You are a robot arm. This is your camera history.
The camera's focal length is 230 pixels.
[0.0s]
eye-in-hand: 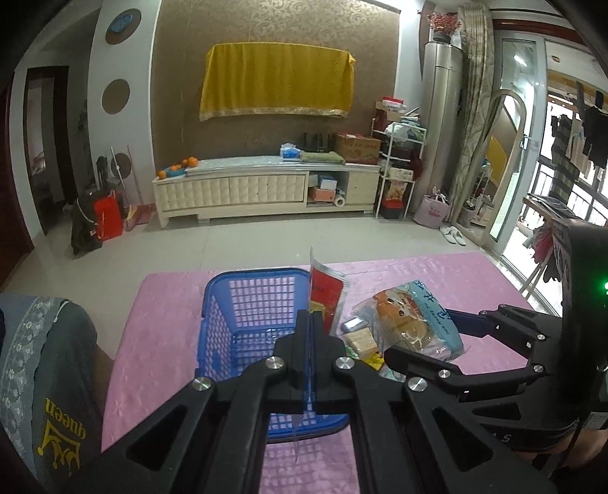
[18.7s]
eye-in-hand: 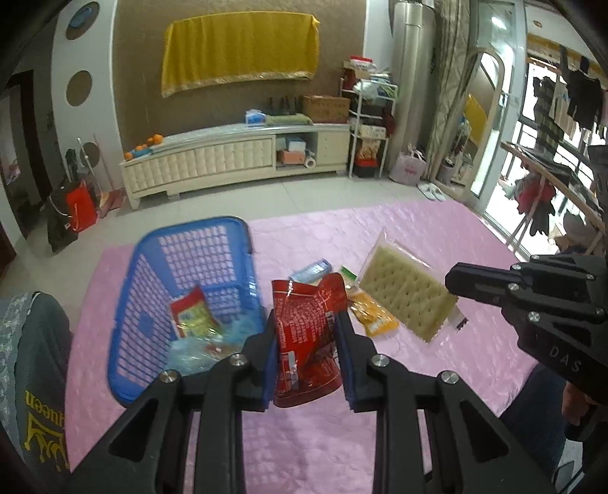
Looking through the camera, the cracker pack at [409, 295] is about 16 cm away.
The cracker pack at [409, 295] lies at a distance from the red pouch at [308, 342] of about 10 cm.
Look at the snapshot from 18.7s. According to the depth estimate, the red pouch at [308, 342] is 10 cm from the camera.
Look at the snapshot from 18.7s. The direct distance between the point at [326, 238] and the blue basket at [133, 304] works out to 40 cm.
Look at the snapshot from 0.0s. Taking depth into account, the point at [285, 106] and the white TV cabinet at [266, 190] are 68 cm apart.
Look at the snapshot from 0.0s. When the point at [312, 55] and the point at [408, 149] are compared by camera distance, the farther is the point at [408, 149].
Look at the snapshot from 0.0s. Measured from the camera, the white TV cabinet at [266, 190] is 159 cm away.
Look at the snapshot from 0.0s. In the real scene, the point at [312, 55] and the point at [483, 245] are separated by 216 cm, point to point.
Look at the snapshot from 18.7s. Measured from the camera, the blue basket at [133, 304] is 23 cm away.
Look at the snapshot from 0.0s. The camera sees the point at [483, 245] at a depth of 169 cm.
